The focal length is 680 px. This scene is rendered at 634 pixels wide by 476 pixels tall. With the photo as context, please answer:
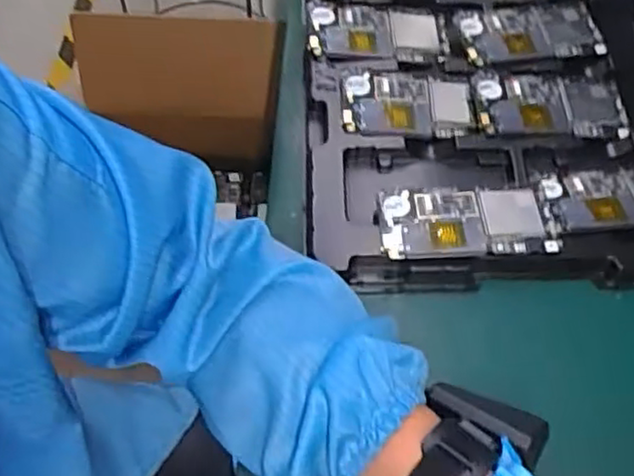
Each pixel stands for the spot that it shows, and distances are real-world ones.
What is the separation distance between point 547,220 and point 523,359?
0.103 m

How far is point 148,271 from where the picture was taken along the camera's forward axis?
374mm

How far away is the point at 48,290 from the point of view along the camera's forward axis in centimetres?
34.0

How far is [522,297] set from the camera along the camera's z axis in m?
0.489

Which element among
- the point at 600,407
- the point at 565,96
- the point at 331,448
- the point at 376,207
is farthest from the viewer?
the point at 565,96

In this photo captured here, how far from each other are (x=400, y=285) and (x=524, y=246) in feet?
0.298

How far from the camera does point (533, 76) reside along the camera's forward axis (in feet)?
1.866

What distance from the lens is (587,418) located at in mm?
445

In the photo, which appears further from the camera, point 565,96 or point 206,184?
point 565,96

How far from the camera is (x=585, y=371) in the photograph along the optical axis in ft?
1.502

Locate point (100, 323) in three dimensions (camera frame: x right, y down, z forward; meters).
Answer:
(-0.124, 0.049, 0.390)

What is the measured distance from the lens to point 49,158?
1.035 ft

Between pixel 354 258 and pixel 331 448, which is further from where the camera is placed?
pixel 354 258

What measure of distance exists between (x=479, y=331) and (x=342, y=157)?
168mm

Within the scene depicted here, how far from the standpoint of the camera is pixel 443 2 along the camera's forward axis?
0.615 m

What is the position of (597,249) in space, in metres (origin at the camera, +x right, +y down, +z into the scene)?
(0.201, 0.008, 0.485)

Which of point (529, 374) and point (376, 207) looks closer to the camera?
point (529, 374)

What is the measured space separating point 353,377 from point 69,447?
0.187m

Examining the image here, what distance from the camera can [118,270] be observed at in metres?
0.365

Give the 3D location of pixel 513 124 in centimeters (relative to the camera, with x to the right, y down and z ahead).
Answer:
(15.7, -9.1, 54.2)

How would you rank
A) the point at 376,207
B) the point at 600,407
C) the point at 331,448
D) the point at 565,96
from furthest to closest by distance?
the point at 565,96 > the point at 376,207 > the point at 600,407 > the point at 331,448

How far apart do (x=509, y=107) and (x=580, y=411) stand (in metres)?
0.244

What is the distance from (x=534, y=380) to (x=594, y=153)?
0.200 metres
